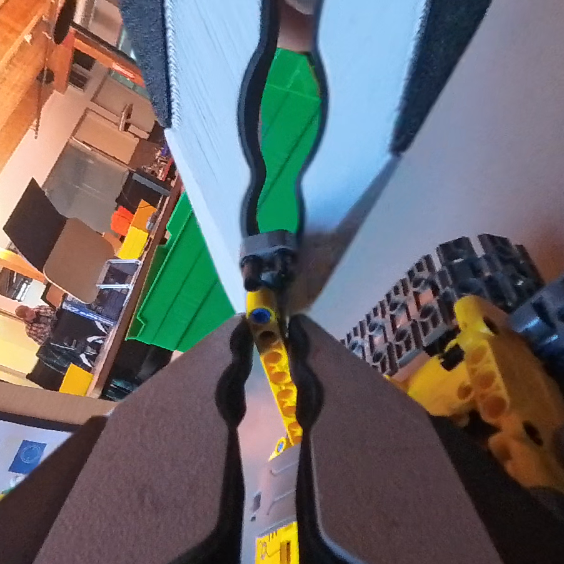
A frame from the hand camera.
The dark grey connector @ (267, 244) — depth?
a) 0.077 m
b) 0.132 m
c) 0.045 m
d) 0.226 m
b
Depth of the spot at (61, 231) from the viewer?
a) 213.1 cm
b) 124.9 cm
a
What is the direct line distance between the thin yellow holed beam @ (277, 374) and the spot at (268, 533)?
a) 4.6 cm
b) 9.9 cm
a
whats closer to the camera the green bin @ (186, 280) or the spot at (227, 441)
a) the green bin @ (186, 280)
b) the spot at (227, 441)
b
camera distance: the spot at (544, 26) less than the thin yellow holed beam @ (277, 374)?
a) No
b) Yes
a
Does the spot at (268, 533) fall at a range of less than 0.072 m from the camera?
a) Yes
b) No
b
